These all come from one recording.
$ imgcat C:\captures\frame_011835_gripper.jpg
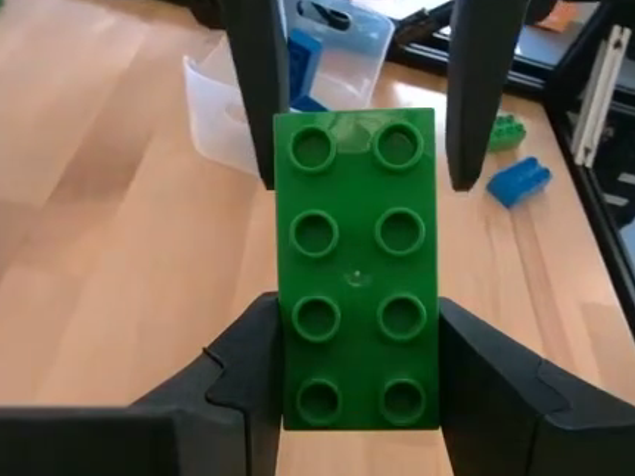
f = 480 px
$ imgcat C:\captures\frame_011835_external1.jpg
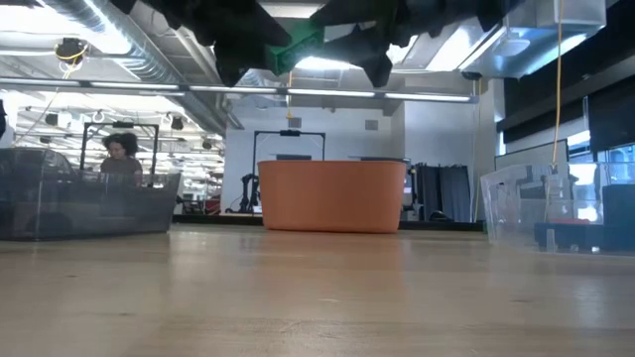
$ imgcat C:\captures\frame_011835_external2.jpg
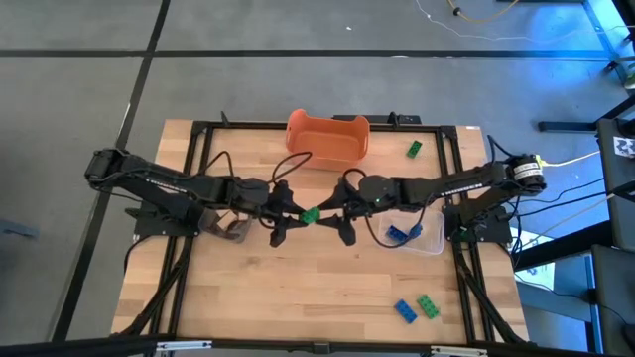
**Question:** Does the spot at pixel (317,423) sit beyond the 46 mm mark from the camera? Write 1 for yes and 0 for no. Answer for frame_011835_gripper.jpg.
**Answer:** 1

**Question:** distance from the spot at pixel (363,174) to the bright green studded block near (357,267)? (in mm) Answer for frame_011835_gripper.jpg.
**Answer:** Approximately 18 mm

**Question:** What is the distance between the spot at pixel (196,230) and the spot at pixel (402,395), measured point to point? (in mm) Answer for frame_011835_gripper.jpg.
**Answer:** Approximately 302 mm

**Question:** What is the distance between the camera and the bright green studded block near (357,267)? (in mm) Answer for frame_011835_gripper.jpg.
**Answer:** Approximately 93 mm

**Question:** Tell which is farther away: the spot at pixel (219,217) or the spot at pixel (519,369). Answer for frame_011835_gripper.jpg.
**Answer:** The spot at pixel (219,217)

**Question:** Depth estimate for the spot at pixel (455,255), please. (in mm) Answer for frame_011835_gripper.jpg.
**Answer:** Approximately 424 mm

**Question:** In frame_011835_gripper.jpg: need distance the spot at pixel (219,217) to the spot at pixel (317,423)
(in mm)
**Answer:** Approximately 307 mm

